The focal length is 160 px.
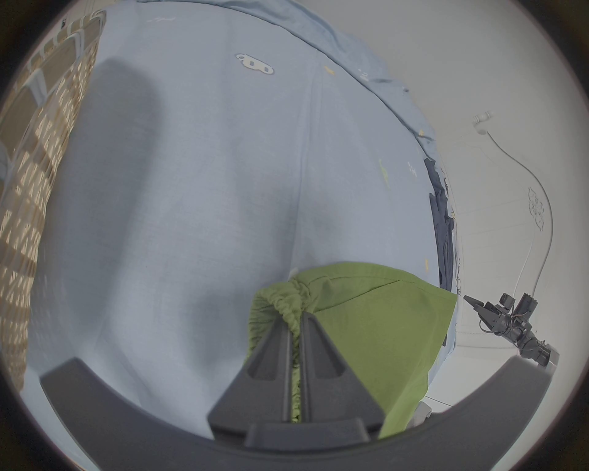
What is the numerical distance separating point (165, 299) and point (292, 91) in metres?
0.230

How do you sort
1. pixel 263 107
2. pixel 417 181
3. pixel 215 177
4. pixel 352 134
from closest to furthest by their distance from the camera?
pixel 215 177, pixel 263 107, pixel 352 134, pixel 417 181

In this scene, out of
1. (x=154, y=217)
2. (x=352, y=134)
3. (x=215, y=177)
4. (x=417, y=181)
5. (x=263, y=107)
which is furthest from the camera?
(x=417, y=181)

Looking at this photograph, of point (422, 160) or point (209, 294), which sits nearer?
point (209, 294)

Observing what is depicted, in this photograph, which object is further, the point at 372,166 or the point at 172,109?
the point at 372,166

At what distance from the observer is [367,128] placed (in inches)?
9.12

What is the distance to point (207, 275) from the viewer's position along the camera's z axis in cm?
8.2

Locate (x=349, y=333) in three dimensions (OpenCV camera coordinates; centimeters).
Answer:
(4.9, 8.9, 12.5)

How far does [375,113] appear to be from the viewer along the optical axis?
282 millimetres

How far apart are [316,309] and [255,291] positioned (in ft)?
0.165

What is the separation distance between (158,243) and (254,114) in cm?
12.5

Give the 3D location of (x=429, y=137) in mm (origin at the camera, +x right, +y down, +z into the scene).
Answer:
(573, -420, 484)

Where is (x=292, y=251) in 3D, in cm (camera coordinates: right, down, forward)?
(-0.2, 1.1, 11.4)

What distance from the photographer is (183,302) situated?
0.237 ft

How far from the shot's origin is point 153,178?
71mm

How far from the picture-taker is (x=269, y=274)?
0.334ft

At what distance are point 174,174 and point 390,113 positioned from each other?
0.571 meters

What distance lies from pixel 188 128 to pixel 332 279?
158mm

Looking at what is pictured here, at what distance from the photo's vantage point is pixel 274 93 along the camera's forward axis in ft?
0.434

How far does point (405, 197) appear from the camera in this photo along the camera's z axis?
0.261m

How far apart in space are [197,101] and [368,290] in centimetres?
23.1

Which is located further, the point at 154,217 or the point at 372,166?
the point at 372,166

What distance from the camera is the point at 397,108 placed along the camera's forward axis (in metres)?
0.375
